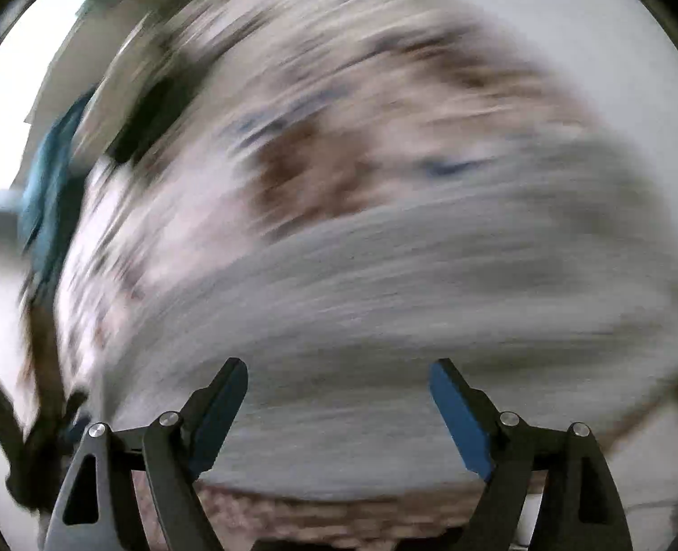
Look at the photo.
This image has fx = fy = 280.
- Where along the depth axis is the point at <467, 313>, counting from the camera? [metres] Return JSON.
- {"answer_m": 0.149}
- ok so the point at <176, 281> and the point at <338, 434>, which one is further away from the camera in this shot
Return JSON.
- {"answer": "point at <176, 281>"}
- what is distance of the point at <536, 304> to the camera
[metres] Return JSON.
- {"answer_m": 0.133}
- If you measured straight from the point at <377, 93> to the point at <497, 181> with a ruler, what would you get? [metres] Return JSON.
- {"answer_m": 0.122}
